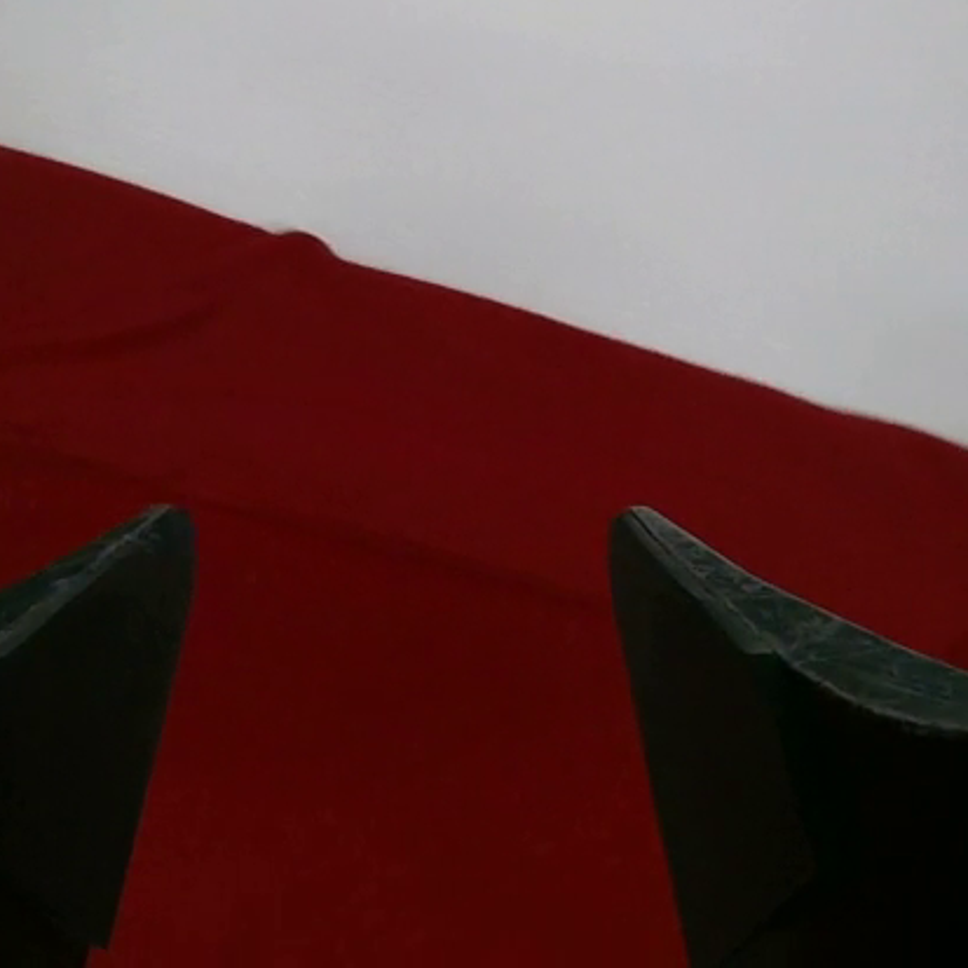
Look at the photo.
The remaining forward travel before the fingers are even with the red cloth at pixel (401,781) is 0.02m.
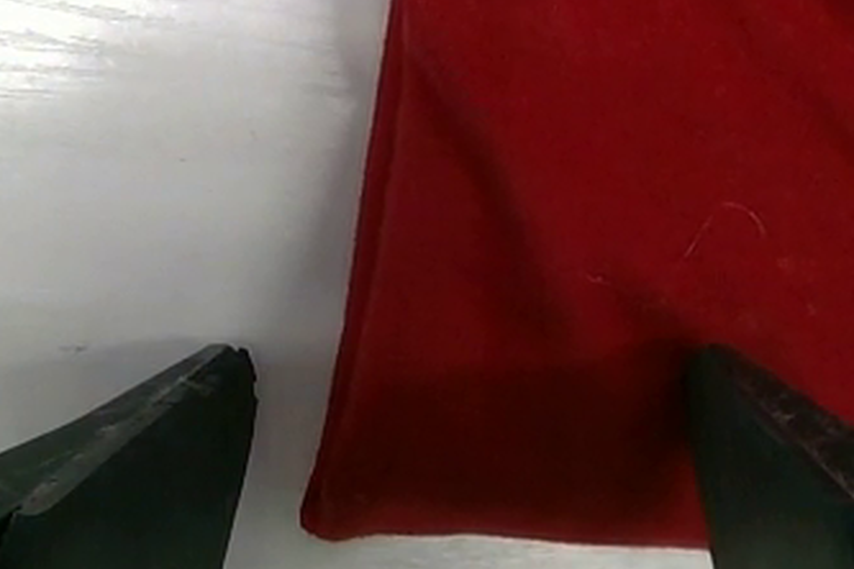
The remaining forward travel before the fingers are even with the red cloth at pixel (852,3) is 0.05m.
